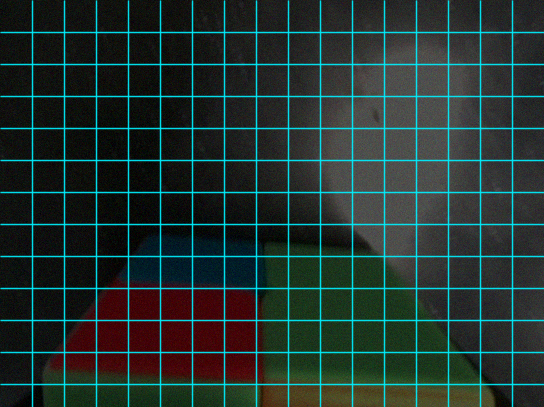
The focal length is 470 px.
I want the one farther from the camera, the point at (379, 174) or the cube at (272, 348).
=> the point at (379, 174)
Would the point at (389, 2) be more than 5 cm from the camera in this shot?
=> yes
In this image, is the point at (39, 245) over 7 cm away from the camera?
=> yes
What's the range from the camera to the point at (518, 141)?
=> 10.5 cm
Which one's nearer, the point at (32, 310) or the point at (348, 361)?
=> the point at (348, 361)
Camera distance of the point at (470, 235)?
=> 10.9 cm
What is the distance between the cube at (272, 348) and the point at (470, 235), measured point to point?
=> 6.2 cm
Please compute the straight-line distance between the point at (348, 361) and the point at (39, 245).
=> 7.2 cm
